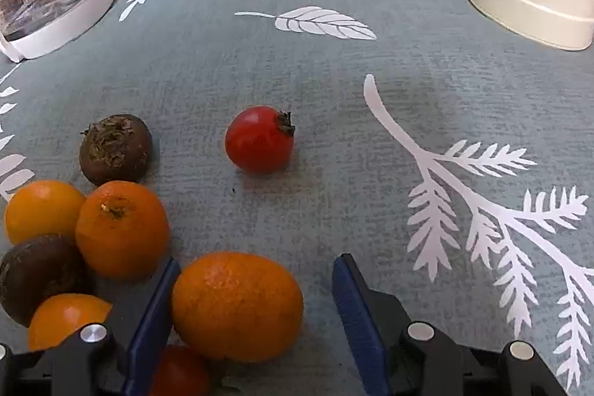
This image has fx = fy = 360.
<question>Which half of a non-mirrored copy of this photo contains the dark brown fruit seen at column 116, row 144, right or left?</question>
<answer>Left.</answer>
<question>If a robot mixed up left and right and fetched what it thought was the right one of the red tomato seen at column 259, row 138 and the dark brown fruit seen at column 116, row 144 in this image, which would it bring, the red tomato seen at column 259, row 138 or the dark brown fruit seen at column 116, row 144?</question>
<answer>The dark brown fruit.</answer>
